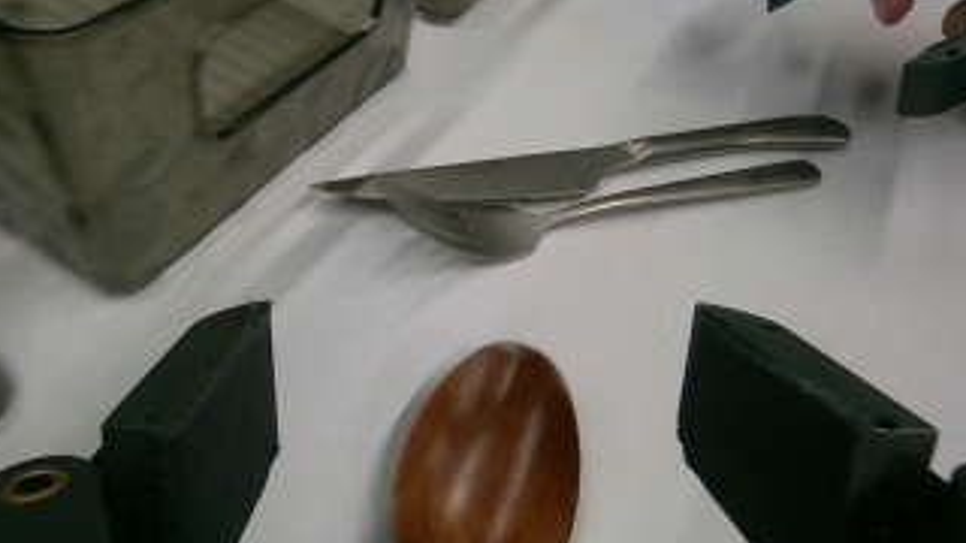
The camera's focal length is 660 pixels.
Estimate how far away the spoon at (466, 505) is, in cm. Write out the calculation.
True span ≈ 4.2 cm
Endpoints: (393, 505), (575, 505)
Span in pixels = 575 - 393 = 182 px
Depth = focal length · true span / span in pixels = 660 · 4.2 / 182 = 15.2 cm
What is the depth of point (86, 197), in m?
0.148
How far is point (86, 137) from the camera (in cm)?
13.6
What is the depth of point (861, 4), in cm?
36.3
